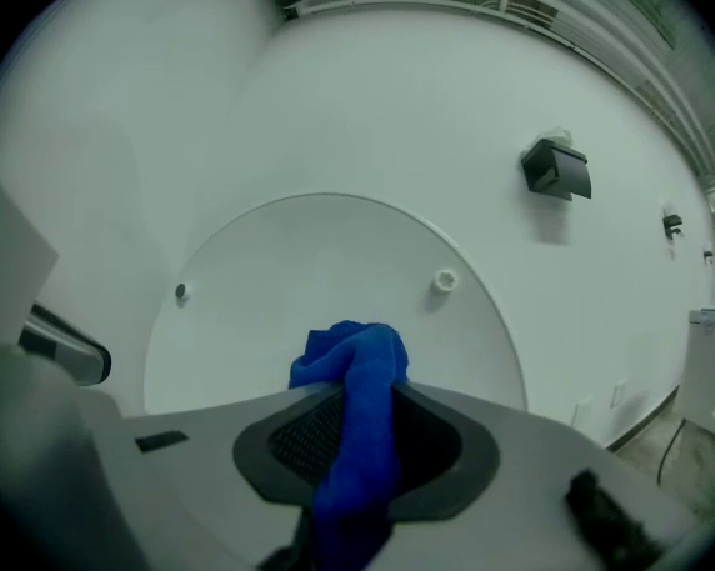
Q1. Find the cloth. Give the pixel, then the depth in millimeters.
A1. column 356, row 419, 88 mm

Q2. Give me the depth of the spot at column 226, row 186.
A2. 498 mm

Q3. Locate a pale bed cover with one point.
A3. not in view

